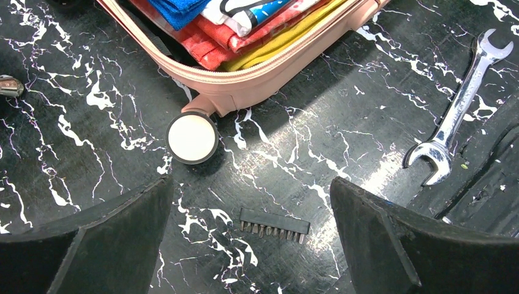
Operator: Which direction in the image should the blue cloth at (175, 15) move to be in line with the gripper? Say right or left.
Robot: right
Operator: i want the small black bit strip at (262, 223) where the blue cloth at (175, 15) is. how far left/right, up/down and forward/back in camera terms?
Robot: left: 8.0 cm, up: 20.2 cm, back: 4.9 cm
